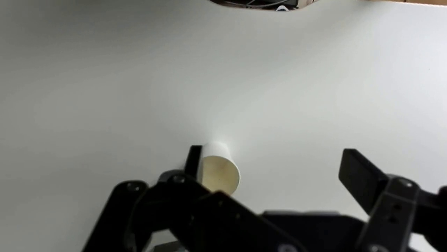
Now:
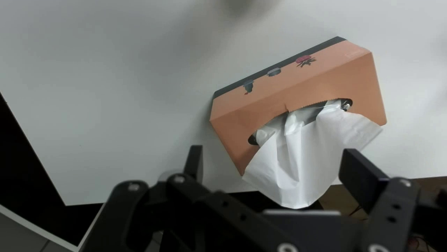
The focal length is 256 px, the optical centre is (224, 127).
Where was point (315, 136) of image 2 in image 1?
out of view
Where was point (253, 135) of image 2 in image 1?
out of view
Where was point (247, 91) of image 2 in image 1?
out of view
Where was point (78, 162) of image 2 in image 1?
out of view
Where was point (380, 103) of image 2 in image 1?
out of view
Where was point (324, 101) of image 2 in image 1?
out of view
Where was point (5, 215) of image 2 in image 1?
out of view
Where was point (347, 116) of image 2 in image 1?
out of view
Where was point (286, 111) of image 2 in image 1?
out of view
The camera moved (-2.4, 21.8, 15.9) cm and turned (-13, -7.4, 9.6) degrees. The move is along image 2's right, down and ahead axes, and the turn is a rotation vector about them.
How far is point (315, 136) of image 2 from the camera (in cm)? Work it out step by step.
In image 1: out of view, so can't triangulate
Estimated depth ≈ 34.2 cm
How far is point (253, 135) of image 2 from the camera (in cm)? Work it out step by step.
In image 1: out of view, so can't triangulate
Estimated depth ≈ 39.7 cm
